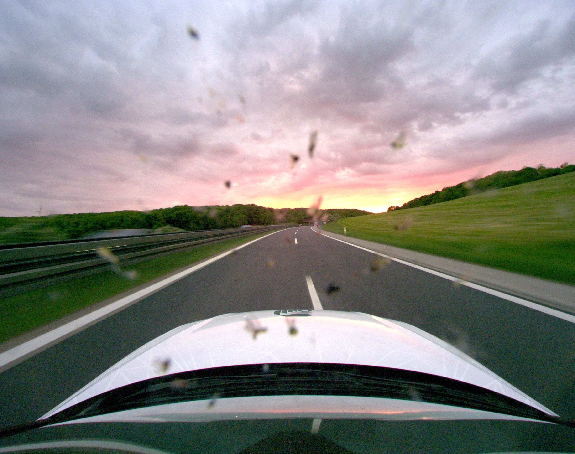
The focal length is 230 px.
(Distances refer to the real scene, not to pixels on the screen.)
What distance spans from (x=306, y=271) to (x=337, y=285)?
1.70 m

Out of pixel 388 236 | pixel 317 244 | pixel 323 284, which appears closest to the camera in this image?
pixel 323 284

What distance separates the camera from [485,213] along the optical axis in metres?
39.2

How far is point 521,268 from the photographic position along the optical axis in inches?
274

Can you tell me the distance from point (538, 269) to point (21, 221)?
33.5m

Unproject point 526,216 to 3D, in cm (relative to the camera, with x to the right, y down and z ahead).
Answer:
(2705, -114, 2592)

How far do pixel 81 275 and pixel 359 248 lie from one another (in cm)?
1245

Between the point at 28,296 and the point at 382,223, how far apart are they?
5384 centimetres

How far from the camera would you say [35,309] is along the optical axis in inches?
157

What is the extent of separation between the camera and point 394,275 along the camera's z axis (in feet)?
21.8

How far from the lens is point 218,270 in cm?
771

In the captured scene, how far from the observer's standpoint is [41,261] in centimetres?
602

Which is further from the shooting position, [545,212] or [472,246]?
[545,212]

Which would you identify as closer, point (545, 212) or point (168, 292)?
point (168, 292)

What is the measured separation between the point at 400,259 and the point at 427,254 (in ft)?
7.07

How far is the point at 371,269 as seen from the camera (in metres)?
7.54

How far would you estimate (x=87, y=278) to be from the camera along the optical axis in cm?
534

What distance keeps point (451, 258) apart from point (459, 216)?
40251mm

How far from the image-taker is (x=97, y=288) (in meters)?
5.44

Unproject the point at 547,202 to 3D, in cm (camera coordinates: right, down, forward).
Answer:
(4818, -458, 4232)

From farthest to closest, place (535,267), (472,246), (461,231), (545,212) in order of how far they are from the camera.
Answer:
1. (545,212)
2. (461,231)
3. (472,246)
4. (535,267)

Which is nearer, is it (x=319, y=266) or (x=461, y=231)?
(x=319, y=266)

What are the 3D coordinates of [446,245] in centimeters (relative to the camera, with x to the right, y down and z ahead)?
(735, 86, 1067)
